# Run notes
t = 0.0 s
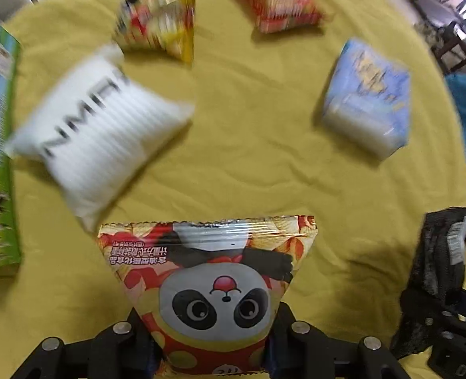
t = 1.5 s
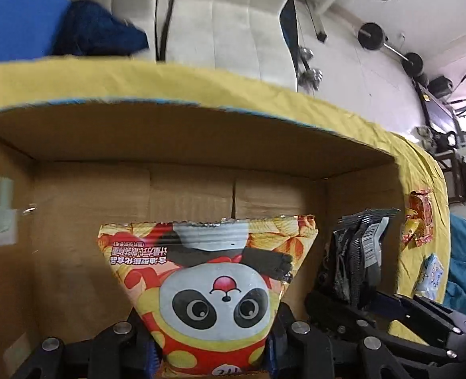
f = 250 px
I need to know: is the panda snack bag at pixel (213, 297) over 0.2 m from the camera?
no
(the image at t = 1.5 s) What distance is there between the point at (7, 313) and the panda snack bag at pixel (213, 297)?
roughly 0.176 m
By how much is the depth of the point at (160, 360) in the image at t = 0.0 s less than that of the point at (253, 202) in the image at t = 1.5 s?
0.176 m
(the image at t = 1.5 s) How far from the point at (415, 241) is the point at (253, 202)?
roughly 0.369 m
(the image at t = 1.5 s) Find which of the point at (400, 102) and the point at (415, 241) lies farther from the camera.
the point at (400, 102)
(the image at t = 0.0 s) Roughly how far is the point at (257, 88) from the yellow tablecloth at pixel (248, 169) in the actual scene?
roughly 0.068 m
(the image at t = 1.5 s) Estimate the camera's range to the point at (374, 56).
roughly 1.766 m
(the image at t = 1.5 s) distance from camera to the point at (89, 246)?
roughly 0.185 m
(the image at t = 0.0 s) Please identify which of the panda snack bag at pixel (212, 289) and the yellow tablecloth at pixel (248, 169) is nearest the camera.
the panda snack bag
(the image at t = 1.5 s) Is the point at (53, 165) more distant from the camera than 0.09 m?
yes
